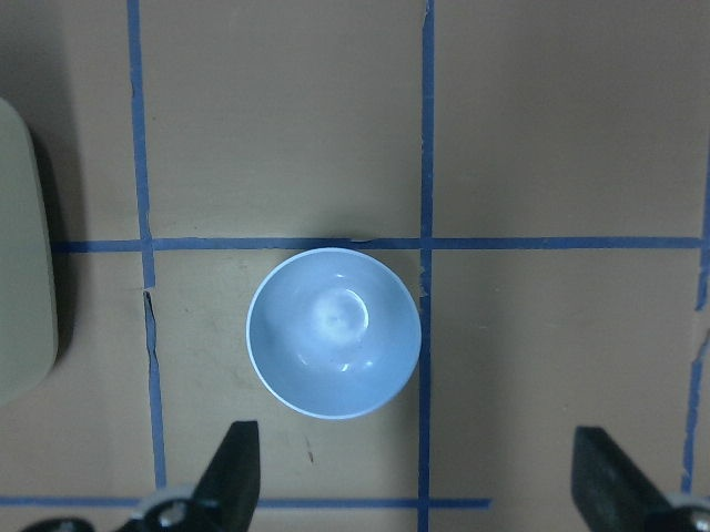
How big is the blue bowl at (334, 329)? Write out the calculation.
Physical size ≈ 13.7 cm
Edges: (246, 333), (421, 333)
Size in pixels = 421 - 246 = 175 px
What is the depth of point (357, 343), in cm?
45.1
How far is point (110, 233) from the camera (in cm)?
44.6
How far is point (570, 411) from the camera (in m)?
0.464
